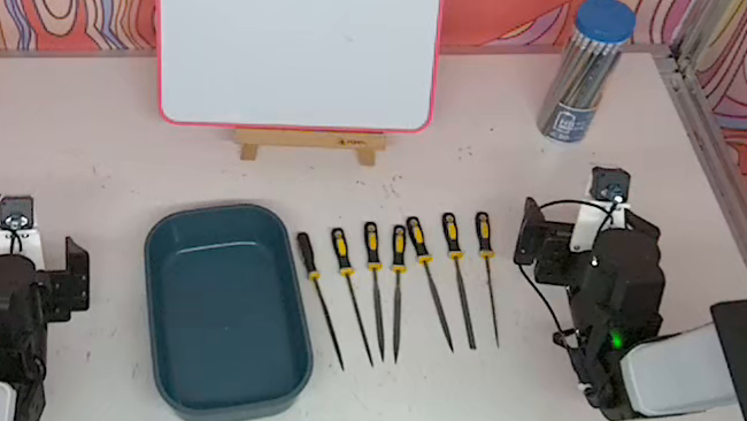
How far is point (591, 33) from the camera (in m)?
0.988
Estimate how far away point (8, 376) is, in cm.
74.2
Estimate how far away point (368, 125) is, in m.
1.065
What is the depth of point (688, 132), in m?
1.143
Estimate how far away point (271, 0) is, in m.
1.029
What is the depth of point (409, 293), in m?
0.983
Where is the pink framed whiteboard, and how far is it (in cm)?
(270, 15), 102.6 cm
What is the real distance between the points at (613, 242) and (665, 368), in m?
0.133
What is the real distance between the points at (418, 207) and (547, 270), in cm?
20.8
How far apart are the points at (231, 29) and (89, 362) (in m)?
0.424
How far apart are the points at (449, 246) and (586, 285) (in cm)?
24.8
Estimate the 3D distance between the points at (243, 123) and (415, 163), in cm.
23.3
